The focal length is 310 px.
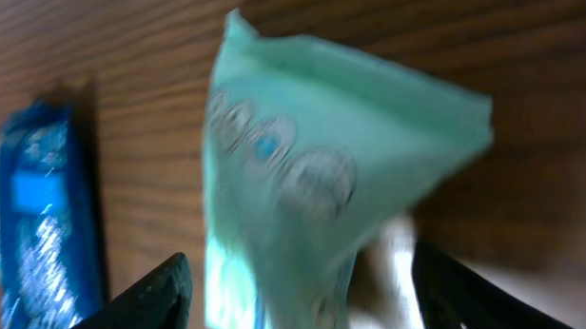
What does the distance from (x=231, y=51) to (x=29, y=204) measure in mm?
117

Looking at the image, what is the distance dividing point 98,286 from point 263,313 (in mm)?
127

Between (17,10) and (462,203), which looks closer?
(462,203)

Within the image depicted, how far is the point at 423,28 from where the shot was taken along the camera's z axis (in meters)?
0.09

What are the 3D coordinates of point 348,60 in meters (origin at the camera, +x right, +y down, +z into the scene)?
(0.017, -0.031, 0.092)

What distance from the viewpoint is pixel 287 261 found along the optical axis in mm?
91

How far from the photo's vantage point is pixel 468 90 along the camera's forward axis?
8.4 centimetres

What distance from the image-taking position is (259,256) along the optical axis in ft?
0.30

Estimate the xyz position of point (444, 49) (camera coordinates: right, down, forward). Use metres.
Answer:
(0.042, -0.032, 0.084)

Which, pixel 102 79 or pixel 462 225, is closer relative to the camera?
pixel 462 225

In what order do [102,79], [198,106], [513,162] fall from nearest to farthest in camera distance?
[513,162] → [198,106] → [102,79]

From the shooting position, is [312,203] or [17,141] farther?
[17,141]

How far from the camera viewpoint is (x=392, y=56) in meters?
0.09

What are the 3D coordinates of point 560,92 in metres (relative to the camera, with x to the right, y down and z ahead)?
(0.067, -0.018, 0.076)

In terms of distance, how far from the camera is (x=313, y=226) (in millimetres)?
91

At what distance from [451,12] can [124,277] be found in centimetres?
19.4

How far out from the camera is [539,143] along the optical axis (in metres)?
0.08

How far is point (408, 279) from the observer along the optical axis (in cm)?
10.3

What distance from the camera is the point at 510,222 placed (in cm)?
8.7

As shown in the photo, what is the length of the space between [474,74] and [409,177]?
0.03 m

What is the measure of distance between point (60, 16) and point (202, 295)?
0.15 m

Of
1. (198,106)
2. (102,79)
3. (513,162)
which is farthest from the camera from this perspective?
(102,79)

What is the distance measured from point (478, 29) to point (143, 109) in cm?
12.9
